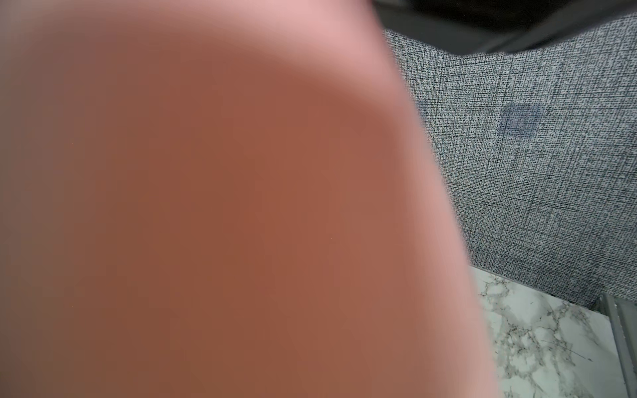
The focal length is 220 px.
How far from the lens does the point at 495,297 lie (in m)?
0.481

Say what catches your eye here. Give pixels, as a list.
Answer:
- bottle (241, 207)

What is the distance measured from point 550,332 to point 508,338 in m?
0.083

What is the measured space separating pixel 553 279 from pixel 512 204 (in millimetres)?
189

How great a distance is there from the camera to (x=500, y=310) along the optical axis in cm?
45.5

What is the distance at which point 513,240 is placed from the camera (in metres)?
0.545

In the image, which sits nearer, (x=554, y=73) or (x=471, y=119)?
(x=554, y=73)

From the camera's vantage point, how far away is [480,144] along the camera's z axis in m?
0.531

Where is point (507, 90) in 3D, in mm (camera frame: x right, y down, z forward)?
(389, -226, 474)

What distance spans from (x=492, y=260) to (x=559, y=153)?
0.276 metres

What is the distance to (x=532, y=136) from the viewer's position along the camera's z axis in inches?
18.53

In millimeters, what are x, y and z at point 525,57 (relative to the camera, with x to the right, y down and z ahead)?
(398, -273, 443)

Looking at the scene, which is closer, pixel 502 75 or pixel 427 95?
pixel 502 75

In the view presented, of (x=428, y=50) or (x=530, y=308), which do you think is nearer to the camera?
(x=530, y=308)

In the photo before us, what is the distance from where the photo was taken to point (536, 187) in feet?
1.606

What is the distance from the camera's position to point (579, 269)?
0.485 meters

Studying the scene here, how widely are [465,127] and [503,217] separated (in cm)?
22.6

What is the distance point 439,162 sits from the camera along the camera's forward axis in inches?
23.67
